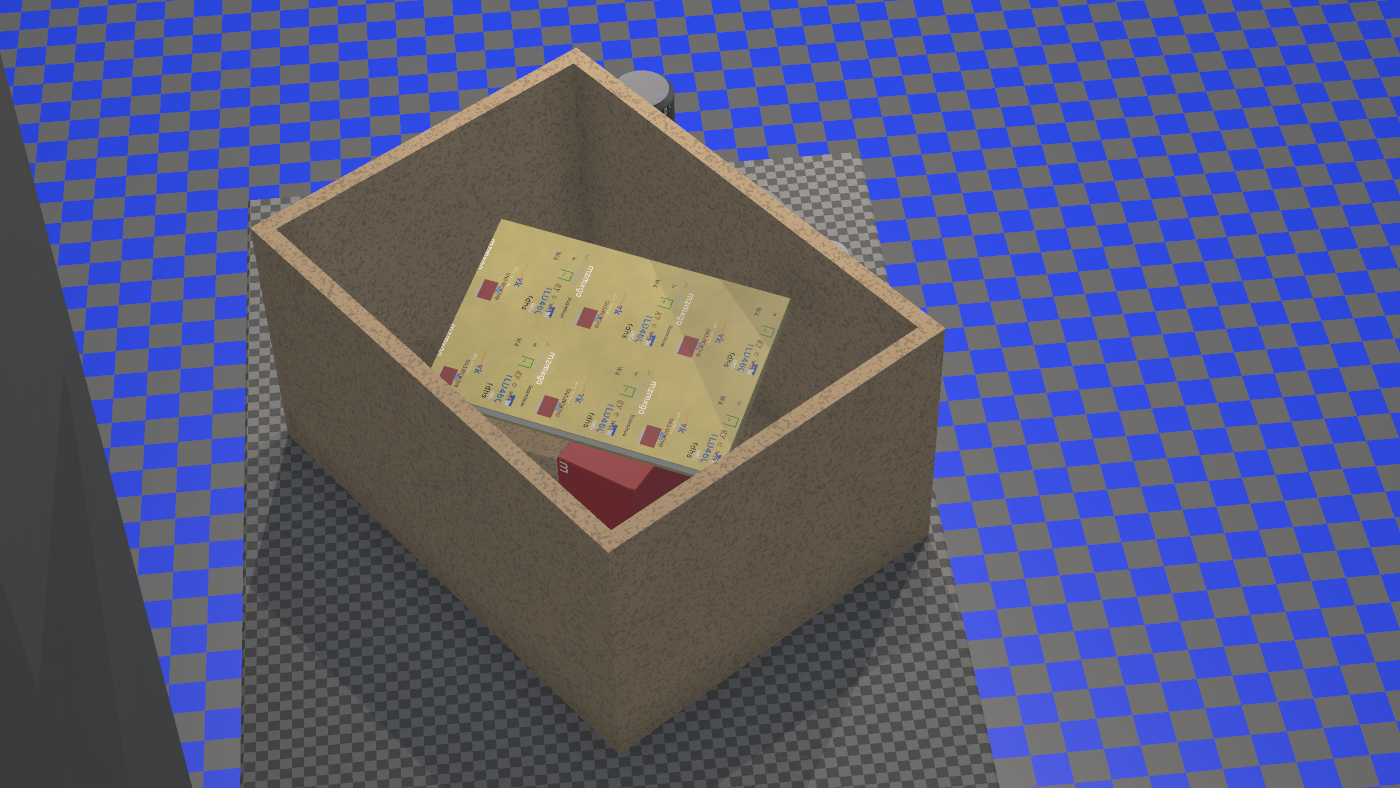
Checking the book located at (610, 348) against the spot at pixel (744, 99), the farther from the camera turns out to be the spot at pixel (744, 99).
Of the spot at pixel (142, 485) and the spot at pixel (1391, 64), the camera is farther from the spot at pixel (1391, 64).
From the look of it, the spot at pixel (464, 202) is 2.0 m from the camera.
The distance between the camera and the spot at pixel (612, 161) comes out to 2.0 m.
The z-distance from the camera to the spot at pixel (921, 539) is 2.0 m.
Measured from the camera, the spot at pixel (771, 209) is 1.9 m away.
